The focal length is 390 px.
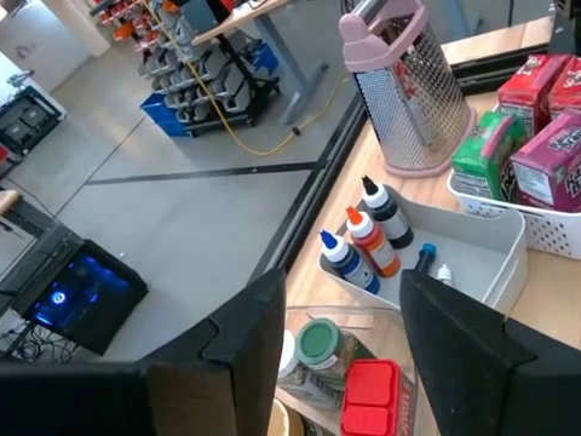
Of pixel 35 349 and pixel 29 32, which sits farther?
pixel 29 32

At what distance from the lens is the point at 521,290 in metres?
0.387

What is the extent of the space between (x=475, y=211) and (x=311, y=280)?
247 millimetres

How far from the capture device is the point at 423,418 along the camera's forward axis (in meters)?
0.365

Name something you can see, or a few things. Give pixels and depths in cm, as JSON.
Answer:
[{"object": "white bin", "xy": [579, 211], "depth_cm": 35.1}]

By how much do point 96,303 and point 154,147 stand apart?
2.313 m

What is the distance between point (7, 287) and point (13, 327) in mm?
367

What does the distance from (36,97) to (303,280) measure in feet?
21.134

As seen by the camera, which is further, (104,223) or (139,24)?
(104,223)

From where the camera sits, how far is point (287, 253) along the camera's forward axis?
60.4cm

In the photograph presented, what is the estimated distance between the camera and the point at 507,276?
349 millimetres

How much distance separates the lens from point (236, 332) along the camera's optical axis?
7.0 cm

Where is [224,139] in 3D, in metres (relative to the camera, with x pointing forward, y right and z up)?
(3.386, -0.557, 0.667)

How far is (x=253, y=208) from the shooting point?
2.439 m

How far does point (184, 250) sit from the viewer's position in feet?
8.371

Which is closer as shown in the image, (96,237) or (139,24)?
(139,24)

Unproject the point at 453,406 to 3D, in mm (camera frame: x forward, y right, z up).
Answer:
(75, 32, -37)

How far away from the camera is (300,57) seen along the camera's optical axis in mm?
3632
